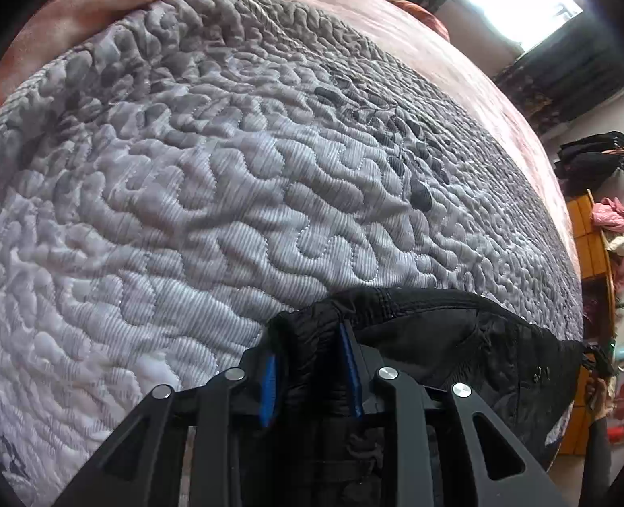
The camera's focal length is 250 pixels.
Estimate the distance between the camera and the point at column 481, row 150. 25.8cm
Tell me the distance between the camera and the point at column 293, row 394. 10.2cm
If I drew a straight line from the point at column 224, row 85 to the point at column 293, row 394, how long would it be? 18.8cm
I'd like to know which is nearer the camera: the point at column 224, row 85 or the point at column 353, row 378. the point at column 353, row 378
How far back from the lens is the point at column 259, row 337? 10.3cm
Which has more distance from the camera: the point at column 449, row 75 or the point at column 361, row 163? the point at column 449, row 75
